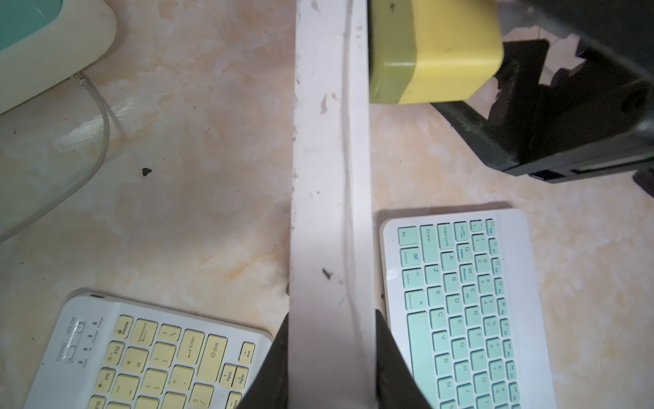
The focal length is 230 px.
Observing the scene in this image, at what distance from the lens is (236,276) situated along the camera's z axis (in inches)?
7.10

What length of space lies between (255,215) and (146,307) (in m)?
0.098

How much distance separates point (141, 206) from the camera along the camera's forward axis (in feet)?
0.578

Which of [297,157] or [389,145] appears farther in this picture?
[389,145]

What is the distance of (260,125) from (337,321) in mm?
172

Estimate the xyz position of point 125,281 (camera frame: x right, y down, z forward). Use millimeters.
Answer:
(-151, 59, 169)

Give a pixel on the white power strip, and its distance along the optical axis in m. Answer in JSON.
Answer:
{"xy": [329, 141], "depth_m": 0.066}

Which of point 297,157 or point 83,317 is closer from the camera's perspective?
point 297,157

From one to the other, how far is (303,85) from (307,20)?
0.021m

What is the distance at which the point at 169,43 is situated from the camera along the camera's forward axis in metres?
0.193

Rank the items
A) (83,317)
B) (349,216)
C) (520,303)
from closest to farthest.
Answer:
(349,216) → (83,317) → (520,303)

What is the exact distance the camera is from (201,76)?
0.193 metres

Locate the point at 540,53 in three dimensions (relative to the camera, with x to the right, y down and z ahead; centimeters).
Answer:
(11.4, -7.2, 12.3)

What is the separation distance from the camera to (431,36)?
2.86 inches

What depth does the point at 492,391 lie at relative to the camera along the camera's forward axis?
19.6 centimetres

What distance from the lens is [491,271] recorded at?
0.209m

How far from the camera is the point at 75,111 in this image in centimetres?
17.6

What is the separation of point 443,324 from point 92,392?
0.859 ft

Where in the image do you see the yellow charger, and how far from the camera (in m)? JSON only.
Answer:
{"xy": [442, 53], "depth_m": 0.073}
